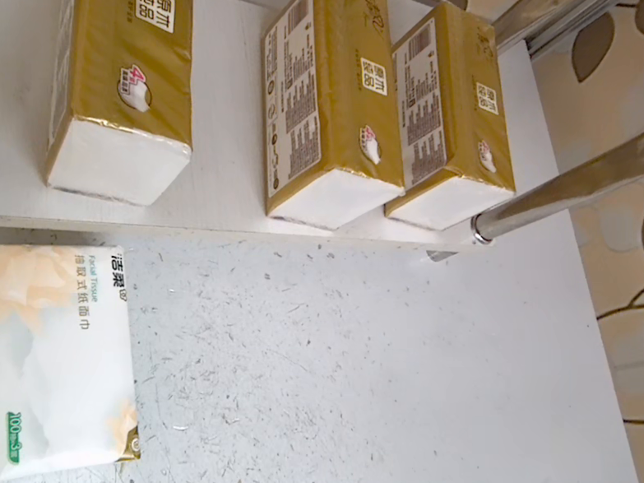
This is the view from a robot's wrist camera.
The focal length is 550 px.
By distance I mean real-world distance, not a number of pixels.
(1) Q: distance between the spot at [451, 87] and the spot at [317, 26]? A rough figure will do. Spell it out.
Solution: Thirteen centimetres
(2) Camera-to-spot at [129, 128] range? A rough figure will do. Spell it out.
Solution: Twenty-nine centimetres
(3) If I drew a straight line from the spot at [174, 323] to the spot at [284, 174], how long would it be? A rough figure will do. Spell it out.
Solution: Fourteen centimetres
(4) What's the depth to the spot at [284, 174]? A rough figure will do. Spell it out.
Solution: Forty centimetres
(5) How far is the spot at [317, 26] from me, looking through this camera? A rough figure will do. Spell it out.
Solution: Forty centimetres
(6) Compute the depth of the spot at [395, 220] in camera coordinates. A rough figure will do. Spell it out.
Solution: Fifty centimetres
(7) Looking at this photo, what's the depth of the spot at [174, 323]? A rough figure will do. Spell it out.
Solution: Forty-two centimetres
